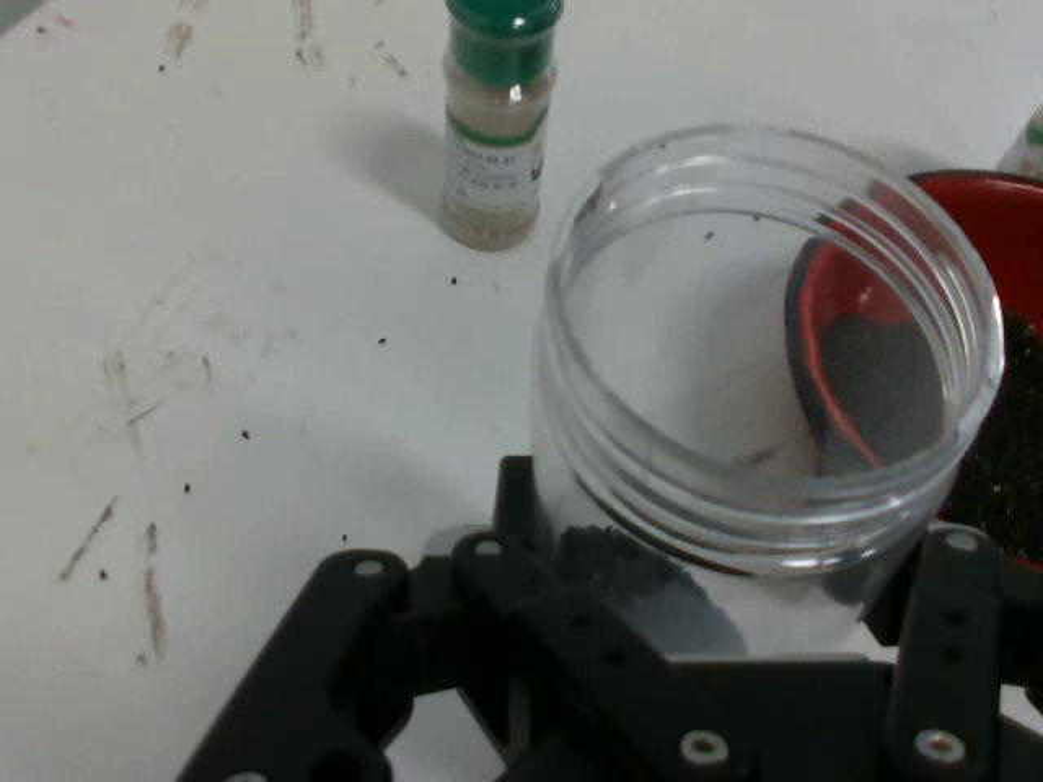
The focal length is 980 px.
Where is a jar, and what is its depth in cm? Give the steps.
Pixel: (501, 39)
Endpoints: (447, 118), (545, 126)
Apparent size = sqrt((545 - 447)**2 + (126 - 118)**2) = 98 px
True size ~ 3.3 cm
Distance = focal length * true size / apparent size = 980 * 3.3 / 98 = 33.0 cm
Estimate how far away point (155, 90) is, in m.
0.411
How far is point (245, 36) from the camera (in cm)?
43.2
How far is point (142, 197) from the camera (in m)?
0.381
